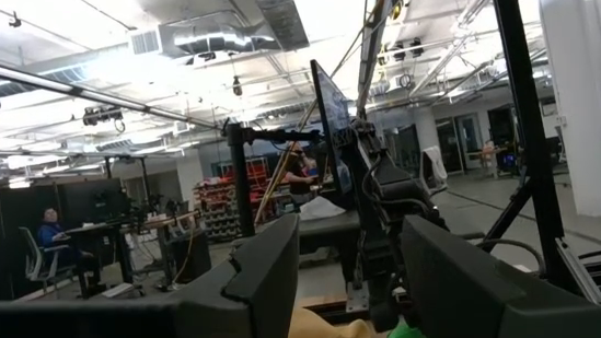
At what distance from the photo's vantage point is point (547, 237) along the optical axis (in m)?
0.744

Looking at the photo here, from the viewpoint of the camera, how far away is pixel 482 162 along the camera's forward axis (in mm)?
5282

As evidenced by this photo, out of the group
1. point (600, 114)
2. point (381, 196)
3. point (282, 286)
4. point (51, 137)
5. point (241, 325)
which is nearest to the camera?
point (241, 325)

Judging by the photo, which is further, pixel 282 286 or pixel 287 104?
pixel 287 104

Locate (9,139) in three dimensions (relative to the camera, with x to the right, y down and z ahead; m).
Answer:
(-3.942, -0.402, 4.974)

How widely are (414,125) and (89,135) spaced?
4819 millimetres

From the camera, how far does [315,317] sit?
2.358 ft

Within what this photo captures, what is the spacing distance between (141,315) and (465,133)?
594.2cm

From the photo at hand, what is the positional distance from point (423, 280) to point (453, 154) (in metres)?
5.787

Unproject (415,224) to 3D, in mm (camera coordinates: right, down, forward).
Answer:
(31, 15, 94)

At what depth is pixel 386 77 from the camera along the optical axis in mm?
5420

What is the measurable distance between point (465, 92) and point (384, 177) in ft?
18.010

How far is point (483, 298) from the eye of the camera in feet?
0.200

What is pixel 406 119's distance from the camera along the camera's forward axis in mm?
5425

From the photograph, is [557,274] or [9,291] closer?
[557,274]

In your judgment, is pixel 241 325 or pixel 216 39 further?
pixel 216 39

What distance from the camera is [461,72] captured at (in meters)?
5.260

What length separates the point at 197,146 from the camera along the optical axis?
5.526 m

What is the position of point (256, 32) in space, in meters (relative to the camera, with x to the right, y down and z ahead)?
(-0.462, -1.460, 3.792)

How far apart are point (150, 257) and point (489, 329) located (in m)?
4.384

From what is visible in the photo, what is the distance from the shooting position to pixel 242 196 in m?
1.156

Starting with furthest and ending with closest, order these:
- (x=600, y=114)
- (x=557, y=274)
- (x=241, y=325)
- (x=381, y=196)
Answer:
1. (x=600, y=114)
2. (x=557, y=274)
3. (x=381, y=196)
4. (x=241, y=325)
